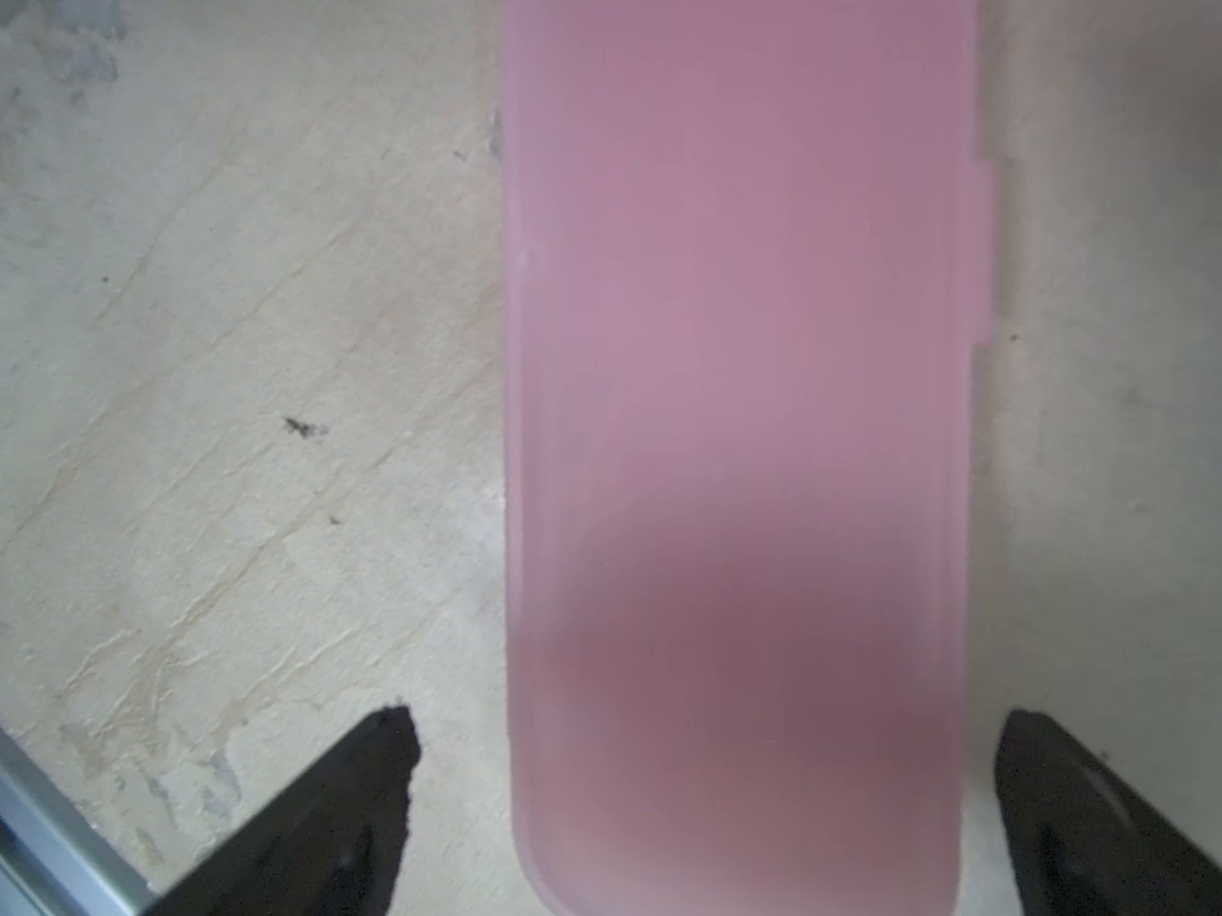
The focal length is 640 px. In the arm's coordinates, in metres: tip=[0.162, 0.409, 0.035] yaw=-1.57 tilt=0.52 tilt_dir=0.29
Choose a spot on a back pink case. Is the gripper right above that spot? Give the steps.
Back pink case: pixel (750, 177)
Spot straight below the gripper: (731, 685)
Offset right in the picture ≈ 0.003 m
Offset up in the picture ≈ 0.087 m
Picture right, in the arm's axes = (cos(yaw), sin(yaw)) = (cos(-1.57), sin(-1.57)) = (0.001, -1.000)
Picture up, in the arm's axes = (-sin(yaw), cos(yaw)) = (1.000, 0.001)
Move = offset right × picture right + offset up × picture up = 0.003 × (0.001, -1.000) + 0.087 × (1.000, 0.001) = (0.087, -0.003) m
Goal = tip + move = (0.162, 0.409) + (0.087, -0.003) = (0.249, 0.406) m
Length of the move = √(0.087² + (-0.003)²) = 0.087 m
Lined up (within 0.02 m)? 0.087 ≥ 0.02, so no
